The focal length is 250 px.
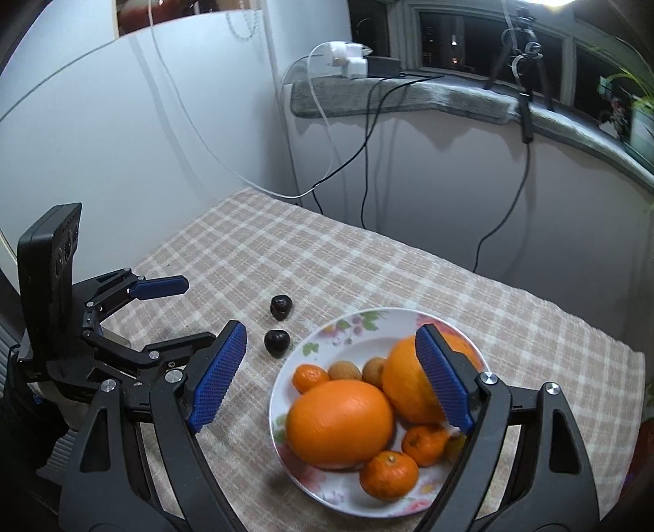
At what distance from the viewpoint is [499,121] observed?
0.252 metres

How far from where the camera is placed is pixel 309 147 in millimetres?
534

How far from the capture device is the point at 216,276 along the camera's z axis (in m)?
0.323

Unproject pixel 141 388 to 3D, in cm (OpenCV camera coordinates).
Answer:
(-6.7, 4.6, 6.2)

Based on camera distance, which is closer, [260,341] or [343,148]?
[260,341]

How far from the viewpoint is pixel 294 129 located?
1.714 ft

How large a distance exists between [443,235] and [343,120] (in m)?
0.292

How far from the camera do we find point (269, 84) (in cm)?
44.4

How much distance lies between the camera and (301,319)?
10.33 inches

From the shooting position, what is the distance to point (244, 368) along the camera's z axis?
224 millimetres

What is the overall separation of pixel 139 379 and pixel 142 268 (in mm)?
329

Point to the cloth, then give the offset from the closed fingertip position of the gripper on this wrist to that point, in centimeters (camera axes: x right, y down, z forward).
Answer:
(368, 266), offset (4.7, -2.7, 17.7)

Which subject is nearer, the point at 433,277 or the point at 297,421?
the point at 297,421

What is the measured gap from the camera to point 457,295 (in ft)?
0.846

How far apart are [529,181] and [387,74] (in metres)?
0.300

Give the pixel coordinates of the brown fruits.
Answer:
[344, 372]

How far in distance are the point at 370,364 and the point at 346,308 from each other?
0.082 metres

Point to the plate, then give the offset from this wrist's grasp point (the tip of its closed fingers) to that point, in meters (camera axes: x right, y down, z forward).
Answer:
(360, 327), offset (0.027, 0.025, 0.089)

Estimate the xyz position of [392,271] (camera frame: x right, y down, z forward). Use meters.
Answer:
(0.076, 0.016, 0.296)

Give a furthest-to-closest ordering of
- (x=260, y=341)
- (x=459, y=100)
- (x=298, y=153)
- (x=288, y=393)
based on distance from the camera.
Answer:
(x=298, y=153)
(x=459, y=100)
(x=260, y=341)
(x=288, y=393)
